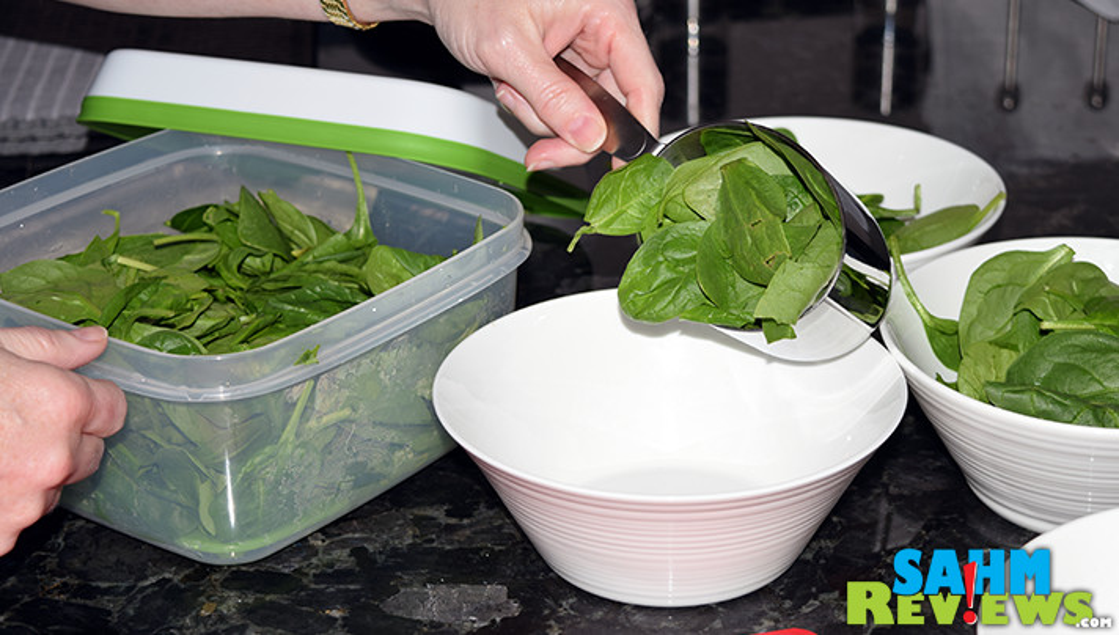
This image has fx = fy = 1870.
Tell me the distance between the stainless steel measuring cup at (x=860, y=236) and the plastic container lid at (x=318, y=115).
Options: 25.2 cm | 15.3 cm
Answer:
25.2 cm
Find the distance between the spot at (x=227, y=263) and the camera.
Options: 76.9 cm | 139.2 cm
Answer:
76.9 cm
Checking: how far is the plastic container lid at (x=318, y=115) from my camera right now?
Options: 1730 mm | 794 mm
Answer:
794 mm
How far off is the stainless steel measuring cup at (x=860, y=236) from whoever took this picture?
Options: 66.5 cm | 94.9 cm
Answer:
66.5 cm
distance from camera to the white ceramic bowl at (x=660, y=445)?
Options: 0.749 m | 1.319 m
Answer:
0.749 m
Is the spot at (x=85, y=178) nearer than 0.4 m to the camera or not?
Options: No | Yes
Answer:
No
